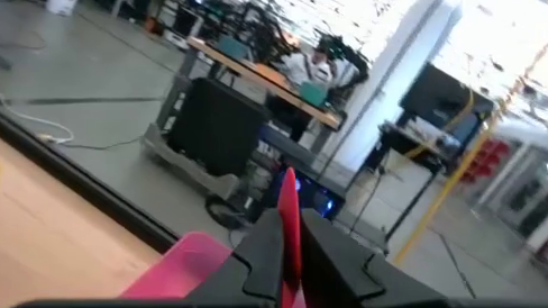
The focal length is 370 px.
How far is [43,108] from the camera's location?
236.9 centimetres

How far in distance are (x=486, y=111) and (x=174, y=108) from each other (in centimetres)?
245.4

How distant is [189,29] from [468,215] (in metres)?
5.060

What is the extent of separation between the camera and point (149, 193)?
2146 mm

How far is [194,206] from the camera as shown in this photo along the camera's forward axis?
7.490 ft

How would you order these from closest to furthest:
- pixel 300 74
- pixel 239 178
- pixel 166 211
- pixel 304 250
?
pixel 304 250 → pixel 166 211 → pixel 239 178 → pixel 300 74

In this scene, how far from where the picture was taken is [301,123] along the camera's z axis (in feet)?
9.400

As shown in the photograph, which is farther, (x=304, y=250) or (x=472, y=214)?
(x=472, y=214)

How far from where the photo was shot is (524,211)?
5547mm

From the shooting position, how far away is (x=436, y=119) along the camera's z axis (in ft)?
10.248

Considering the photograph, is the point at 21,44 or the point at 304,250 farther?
the point at 21,44

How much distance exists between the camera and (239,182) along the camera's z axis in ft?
8.102

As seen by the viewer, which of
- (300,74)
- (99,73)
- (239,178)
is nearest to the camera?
(239,178)

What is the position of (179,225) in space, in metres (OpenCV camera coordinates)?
(-0.539, 0.404, 2.008)

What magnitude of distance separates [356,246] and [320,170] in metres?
2.635

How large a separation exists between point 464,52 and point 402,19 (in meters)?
0.829

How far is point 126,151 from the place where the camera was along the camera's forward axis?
2459mm

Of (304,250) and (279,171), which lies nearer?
(304,250)

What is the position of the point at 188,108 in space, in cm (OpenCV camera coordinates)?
(-57.9, -30.4, 239.8)

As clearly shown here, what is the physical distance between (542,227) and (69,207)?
6.742 m

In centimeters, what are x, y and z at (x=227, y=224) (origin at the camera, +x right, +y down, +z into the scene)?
(-30.1, 44.8, 228.8)

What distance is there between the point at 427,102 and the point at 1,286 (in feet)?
10.800

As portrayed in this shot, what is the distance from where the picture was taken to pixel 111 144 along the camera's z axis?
7.980ft
